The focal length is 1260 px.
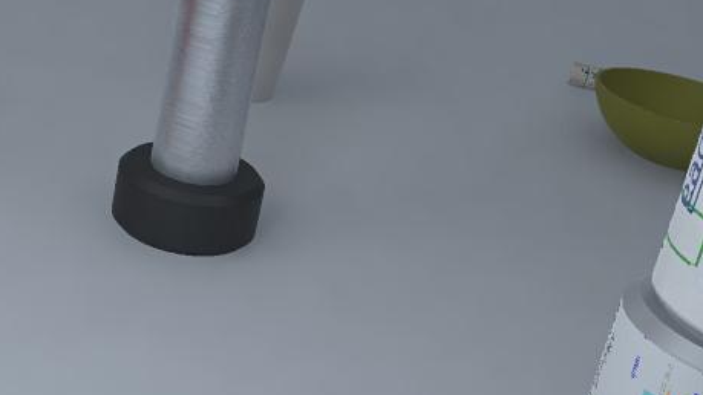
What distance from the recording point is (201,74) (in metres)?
0.626

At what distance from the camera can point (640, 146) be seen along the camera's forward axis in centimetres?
94.7

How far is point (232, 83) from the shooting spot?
0.632m

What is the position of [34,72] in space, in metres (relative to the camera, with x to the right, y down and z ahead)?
(-0.218, -0.086, 0.854)

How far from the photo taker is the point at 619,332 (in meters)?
0.389

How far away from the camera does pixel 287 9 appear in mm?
866

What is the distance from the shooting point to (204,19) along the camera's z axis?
61.7cm

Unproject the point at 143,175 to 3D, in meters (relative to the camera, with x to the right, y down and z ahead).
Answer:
(-0.107, -0.011, 0.645)

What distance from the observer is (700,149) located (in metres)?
0.369

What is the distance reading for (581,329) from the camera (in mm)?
675

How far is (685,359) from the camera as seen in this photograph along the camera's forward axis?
1.195ft
